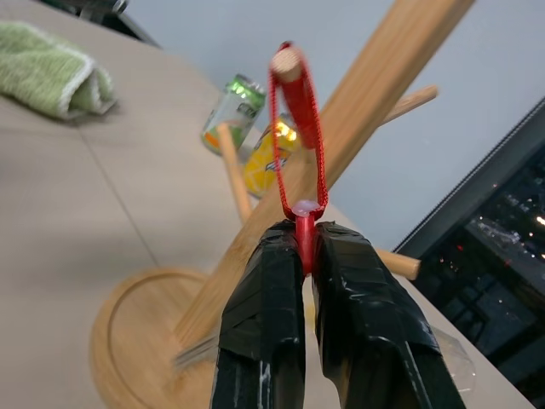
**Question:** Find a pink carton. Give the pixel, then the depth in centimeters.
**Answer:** not in frame

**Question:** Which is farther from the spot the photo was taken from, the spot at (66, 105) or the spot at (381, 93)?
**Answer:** spot at (66, 105)

